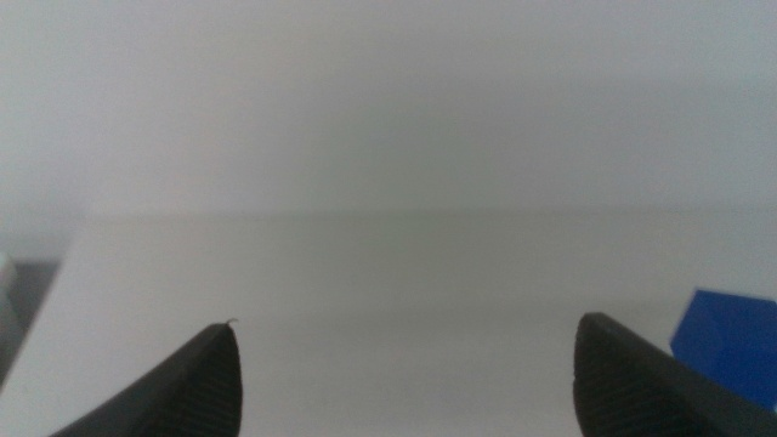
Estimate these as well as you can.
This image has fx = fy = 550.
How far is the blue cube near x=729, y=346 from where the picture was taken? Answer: about 12.8 inches
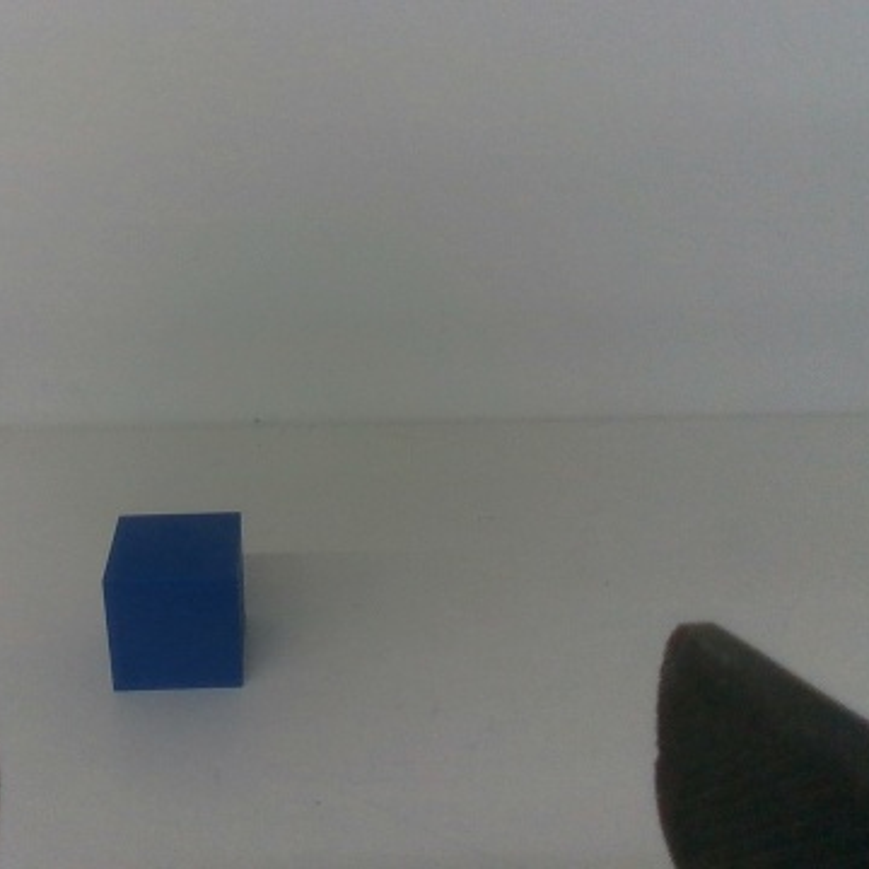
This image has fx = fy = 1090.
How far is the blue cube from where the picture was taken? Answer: about 16.0 inches
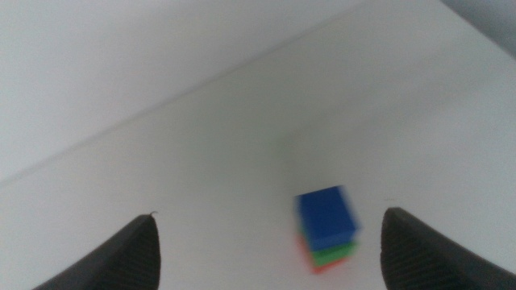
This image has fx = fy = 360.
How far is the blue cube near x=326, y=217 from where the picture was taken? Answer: about 14.8 inches
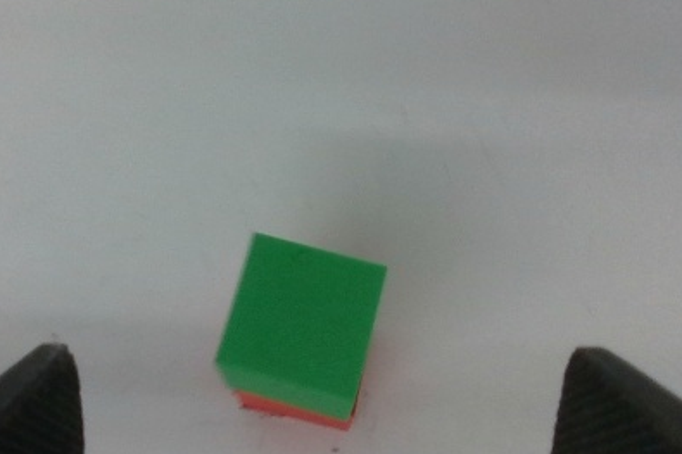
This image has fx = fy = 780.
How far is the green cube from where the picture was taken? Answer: about 10.9 inches
